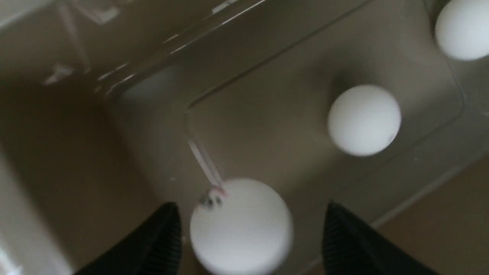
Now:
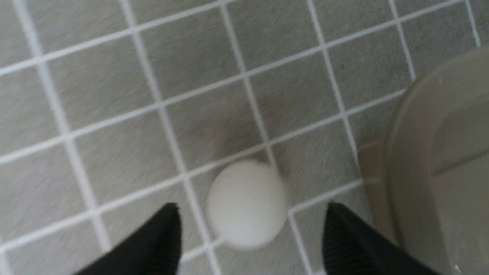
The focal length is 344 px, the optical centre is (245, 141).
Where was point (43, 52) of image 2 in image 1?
out of view
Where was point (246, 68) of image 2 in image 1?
out of view
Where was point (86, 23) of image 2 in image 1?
out of view
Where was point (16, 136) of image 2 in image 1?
out of view
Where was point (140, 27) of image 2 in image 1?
out of view
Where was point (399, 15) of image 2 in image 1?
out of view
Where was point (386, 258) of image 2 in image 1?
on the gripper
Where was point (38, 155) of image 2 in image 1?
out of view
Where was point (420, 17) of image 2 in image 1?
out of view
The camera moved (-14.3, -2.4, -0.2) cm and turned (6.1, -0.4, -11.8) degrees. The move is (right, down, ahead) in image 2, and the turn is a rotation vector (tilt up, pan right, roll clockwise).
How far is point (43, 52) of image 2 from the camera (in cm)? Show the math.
Same point in image 1: out of view, so can't triangulate
Estimated depth ≈ 17.4 cm
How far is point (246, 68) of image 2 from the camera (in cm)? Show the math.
Same point in image 1: out of view, so can't triangulate
Estimated depth ≈ 19.3 cm
